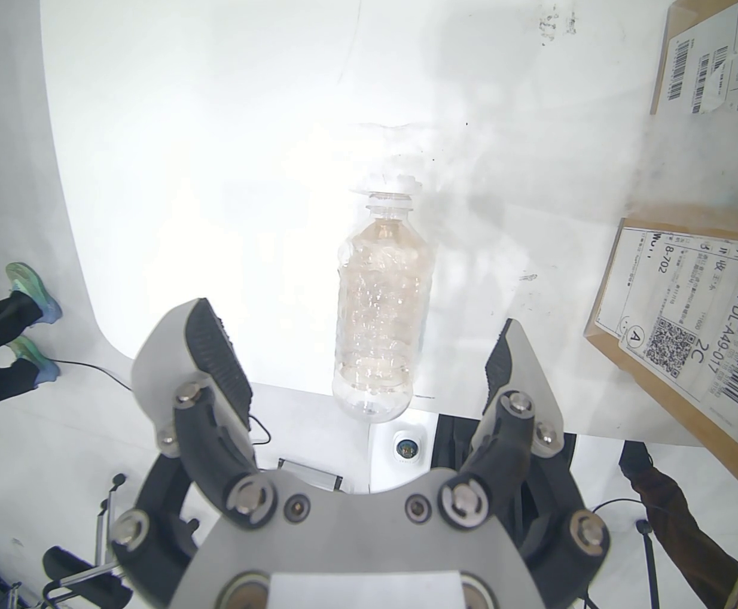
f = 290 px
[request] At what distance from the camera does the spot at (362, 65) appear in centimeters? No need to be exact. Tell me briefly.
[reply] It's 19 cm away.
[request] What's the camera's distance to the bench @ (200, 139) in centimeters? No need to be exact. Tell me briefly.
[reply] It's roughly 22 cm from the lens.
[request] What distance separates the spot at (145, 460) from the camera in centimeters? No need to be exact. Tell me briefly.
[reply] Roughly 134 cm from the viewpoint.
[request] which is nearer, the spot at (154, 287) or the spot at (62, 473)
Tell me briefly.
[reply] It looks like the spot at (154, 287) is nearer.
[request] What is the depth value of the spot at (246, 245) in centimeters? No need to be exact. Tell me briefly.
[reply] 25 cm, roughly.
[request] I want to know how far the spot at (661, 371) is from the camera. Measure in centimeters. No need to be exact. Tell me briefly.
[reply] I'd estimate 16 cm.
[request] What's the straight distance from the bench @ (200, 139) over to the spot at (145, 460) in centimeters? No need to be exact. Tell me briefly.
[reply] Roughly 176 cm.
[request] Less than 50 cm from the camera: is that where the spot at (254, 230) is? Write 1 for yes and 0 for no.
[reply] 1
